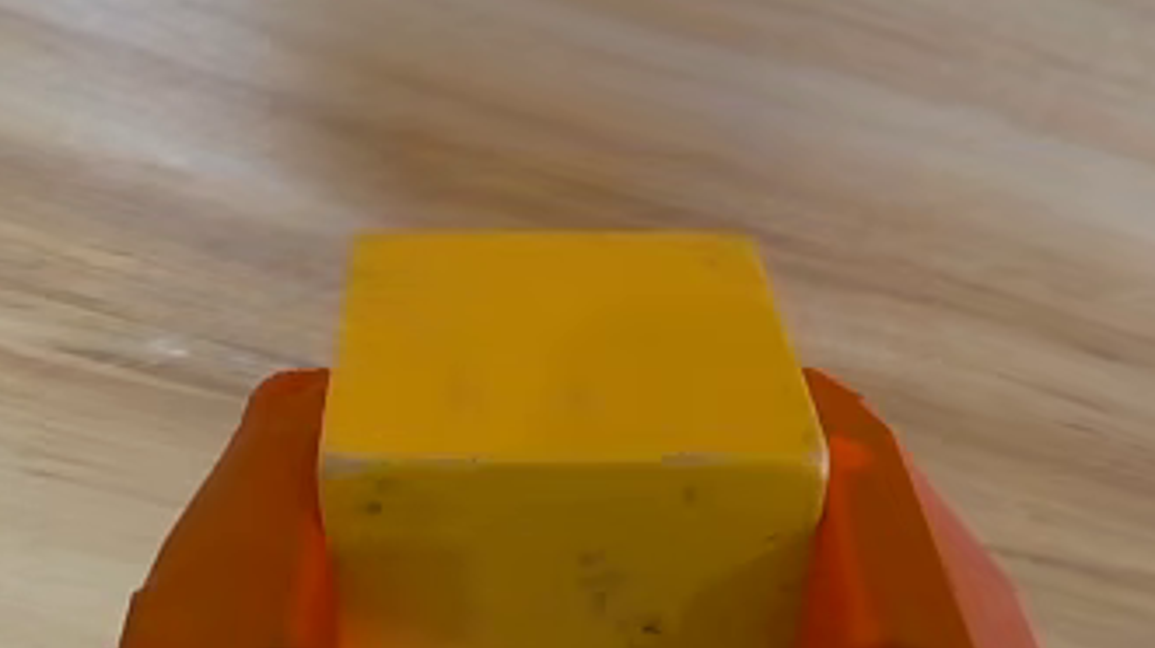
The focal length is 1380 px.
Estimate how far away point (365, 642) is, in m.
0.121
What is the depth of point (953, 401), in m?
0.197
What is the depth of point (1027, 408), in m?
0.198
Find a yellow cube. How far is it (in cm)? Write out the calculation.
Position in the image: (568, 436)
Endpoints: (320, 488), (827, 488)
Span in the image = 827 - 320 = 507 px
True span ≈ 4.1 cm
Distance = focal length * true span / span in the image = 1380 * 4.1 / 507 = 11.2 cm
